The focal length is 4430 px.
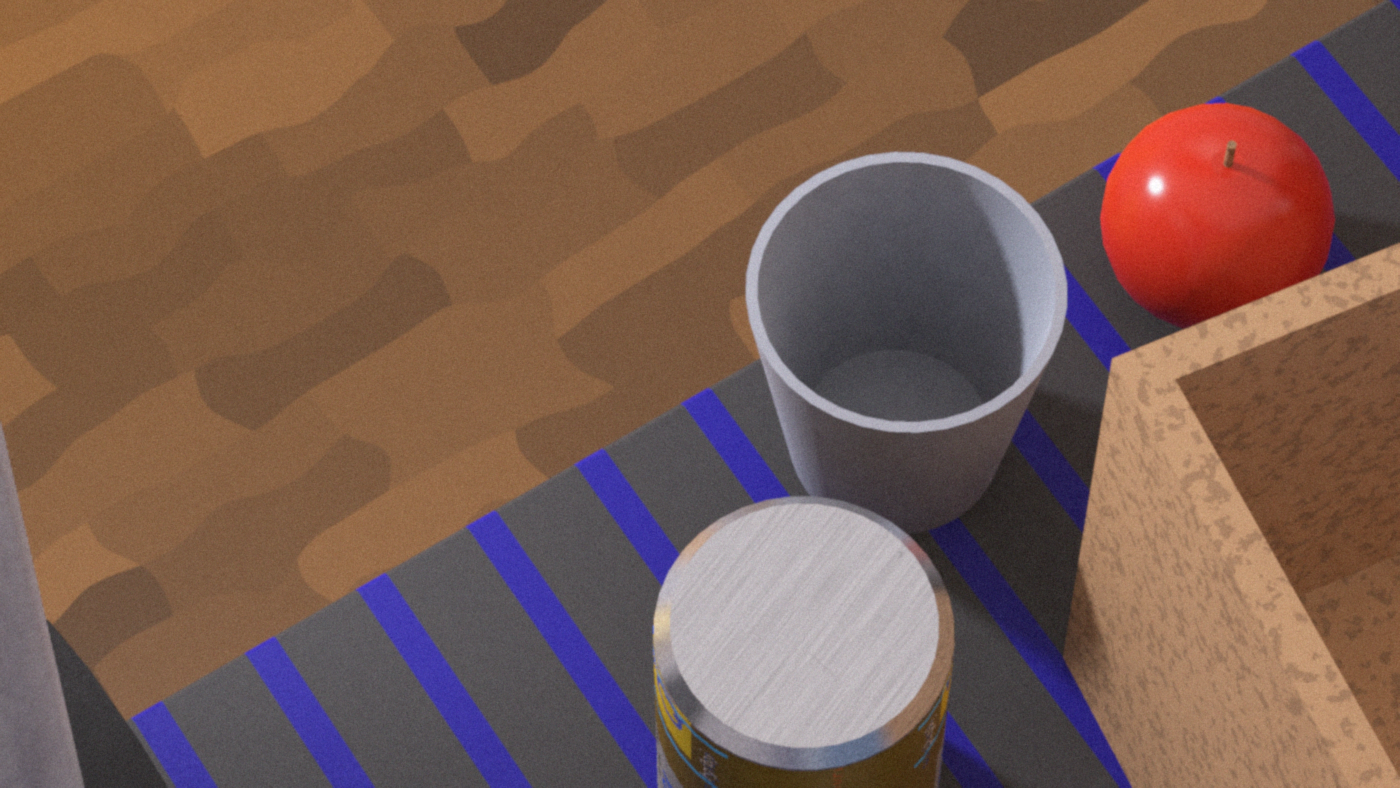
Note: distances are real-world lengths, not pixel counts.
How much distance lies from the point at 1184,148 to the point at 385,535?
1040 millimetres

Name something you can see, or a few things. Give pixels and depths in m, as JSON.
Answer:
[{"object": "cup", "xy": [904, 329], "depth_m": 1.232}]

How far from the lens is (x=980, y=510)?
122.1 centimetres

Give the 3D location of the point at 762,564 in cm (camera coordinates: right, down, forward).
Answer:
(1.5, 4.2, 109.1)

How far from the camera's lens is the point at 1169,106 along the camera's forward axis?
2313 mm

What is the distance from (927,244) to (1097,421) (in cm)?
7.6

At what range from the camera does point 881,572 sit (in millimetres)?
1090

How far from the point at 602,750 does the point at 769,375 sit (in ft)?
0.371

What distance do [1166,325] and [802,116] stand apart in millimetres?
1073

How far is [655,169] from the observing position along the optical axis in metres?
2.296

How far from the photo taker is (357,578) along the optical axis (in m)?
2.187

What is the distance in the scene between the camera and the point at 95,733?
1.012 m

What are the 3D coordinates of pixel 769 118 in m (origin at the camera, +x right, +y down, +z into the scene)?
(0.036, -0.144, 2.311)

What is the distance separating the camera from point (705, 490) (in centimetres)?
122.4

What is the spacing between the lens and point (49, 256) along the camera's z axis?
7.458 feet

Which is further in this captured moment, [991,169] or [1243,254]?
[991,169]

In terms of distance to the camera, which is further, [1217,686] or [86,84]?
[86,84]

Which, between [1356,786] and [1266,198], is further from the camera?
[1266,198]
